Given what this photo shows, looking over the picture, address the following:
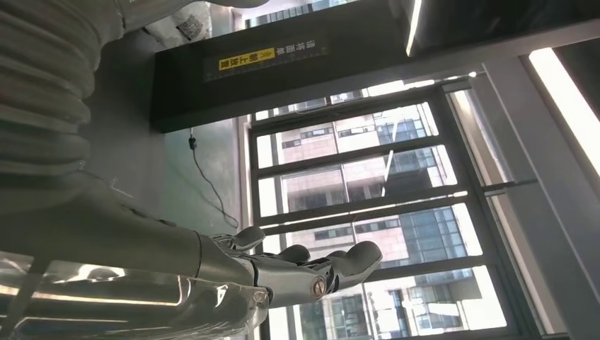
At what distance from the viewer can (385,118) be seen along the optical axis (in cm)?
342.0

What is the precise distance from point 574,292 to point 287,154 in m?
2.762

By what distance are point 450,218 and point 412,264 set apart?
0.546 meters

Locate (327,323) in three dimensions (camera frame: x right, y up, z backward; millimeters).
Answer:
(262, -1351, -2744)

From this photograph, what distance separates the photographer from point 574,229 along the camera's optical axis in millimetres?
2140

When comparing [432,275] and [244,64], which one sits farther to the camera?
[432,275]

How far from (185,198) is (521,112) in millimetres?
3021

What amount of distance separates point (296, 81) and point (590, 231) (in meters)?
2.665

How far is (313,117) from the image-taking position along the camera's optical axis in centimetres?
372.4

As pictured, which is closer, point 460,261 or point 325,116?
point 460,261

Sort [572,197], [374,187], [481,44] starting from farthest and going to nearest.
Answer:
[374,187] > [572,197] > [481,44]

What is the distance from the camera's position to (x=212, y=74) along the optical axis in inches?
19.25

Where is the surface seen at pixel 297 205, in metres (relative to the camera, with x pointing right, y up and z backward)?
(-0.016, -0.343, -3.291)

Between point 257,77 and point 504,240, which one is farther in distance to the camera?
point 504,240

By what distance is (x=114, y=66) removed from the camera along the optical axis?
0.420 metres

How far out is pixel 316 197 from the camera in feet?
10.706

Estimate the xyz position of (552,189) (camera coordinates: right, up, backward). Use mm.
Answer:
(1938, -119, -2300)

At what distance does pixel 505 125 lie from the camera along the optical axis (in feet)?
9.111

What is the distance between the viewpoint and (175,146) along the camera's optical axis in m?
0.616

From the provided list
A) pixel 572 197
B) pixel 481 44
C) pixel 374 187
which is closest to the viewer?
pixel 481 44

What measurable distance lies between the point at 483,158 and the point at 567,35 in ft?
9.327

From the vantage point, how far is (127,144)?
41.8 cm

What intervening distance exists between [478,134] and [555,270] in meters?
1.345
